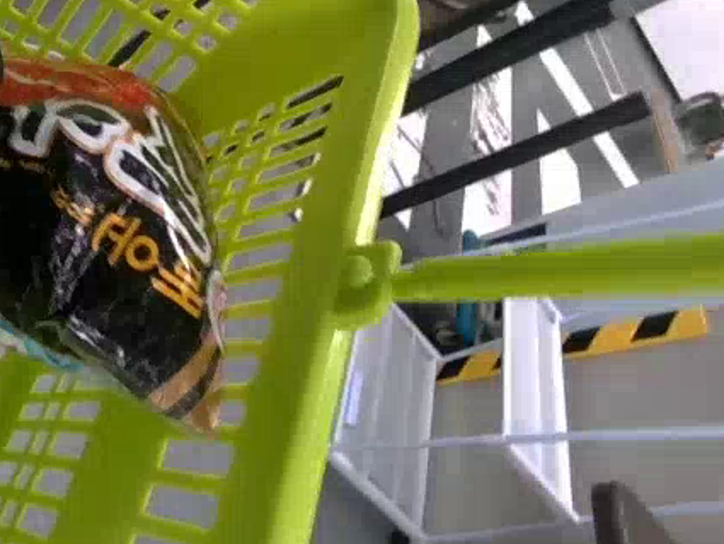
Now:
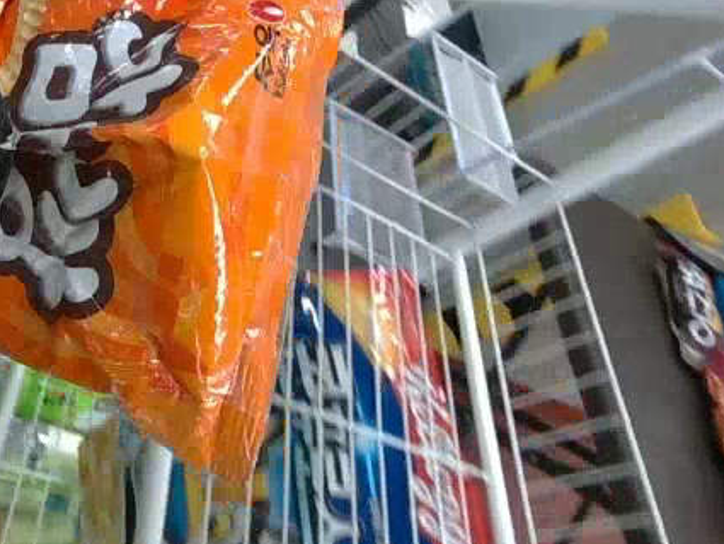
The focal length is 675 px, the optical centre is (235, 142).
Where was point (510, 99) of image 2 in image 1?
[572, 351]
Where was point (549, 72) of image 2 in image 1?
[626, 338]
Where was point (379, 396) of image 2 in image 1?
out of view
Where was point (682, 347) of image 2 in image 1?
out of view
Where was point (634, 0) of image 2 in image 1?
out of view
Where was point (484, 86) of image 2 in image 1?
[548, 329]
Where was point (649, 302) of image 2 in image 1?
out of view
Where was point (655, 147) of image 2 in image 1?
out of view
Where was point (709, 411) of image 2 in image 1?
out of view
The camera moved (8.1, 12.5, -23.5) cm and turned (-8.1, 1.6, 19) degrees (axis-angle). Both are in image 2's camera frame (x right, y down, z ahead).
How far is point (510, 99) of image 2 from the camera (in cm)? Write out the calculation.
In image 1: (572, 351)
Lens distortion: small
With the camera's turn undone = (572, 351) rotated by (8.1, -1.6, -19) degrees = (575, 137)
Shift in x = 575 - 510 = 65 px
Pixels from centre = 575 - 235 = 340 px
Depth = (focal length * move right - pixels from centre * move ahead) / shift = (675 * 8.1 - 340 * (-23.5)) / 65 = (5467.5 - (-7990)) / 65 = 13457.5 / 65 = 207.0 cm
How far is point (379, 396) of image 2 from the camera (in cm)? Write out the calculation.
In image 1: out of view, so can't triangulate
Depth by eye ≈ 44.4 cm
